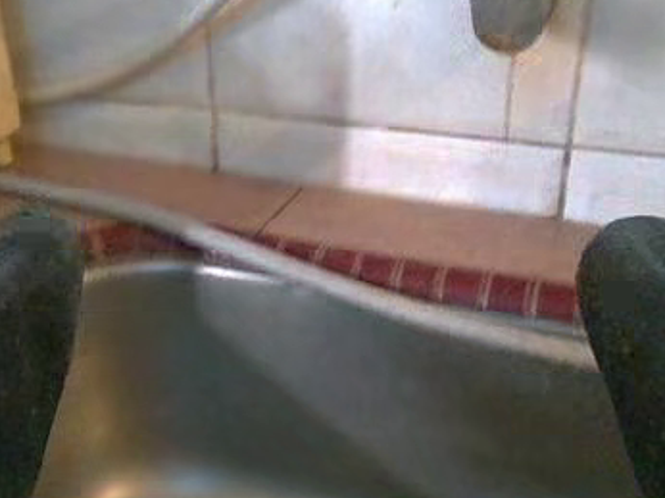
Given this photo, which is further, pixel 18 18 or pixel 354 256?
pixel 18 18

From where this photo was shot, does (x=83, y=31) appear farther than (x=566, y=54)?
Yes

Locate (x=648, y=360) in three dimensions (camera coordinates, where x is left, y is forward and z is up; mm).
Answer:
(-34, 88, -12)

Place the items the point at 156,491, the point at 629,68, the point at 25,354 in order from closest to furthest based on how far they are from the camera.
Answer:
the point at 25,354 → the point at 629,68 → the point at 156,491

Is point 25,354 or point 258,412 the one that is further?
point 258,412

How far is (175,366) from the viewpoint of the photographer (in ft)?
1.265

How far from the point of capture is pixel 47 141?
1.549ft

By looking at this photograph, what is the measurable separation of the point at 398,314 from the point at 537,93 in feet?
0.420

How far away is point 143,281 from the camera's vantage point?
370mm

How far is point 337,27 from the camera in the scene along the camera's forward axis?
389mm

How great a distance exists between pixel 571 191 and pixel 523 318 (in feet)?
0.292

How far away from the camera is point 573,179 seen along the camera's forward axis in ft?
1.262

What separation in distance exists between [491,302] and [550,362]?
1.30 inches

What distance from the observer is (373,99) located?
0.399 metres

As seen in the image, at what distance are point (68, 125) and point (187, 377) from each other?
0.597 feet

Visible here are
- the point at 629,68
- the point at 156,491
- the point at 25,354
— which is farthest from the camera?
the point at 156,491

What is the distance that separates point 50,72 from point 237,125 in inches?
4.88

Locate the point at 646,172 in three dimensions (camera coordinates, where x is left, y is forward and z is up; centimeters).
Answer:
(-14.4, 37.2, 3.6)

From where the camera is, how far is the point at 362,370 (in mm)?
362

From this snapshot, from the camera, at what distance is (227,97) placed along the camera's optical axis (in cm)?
42.4

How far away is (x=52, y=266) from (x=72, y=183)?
35.9 cm

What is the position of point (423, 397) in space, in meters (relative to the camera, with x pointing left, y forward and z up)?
(-0.040, 0.358, -0.066)

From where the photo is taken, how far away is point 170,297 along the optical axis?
0.374 m
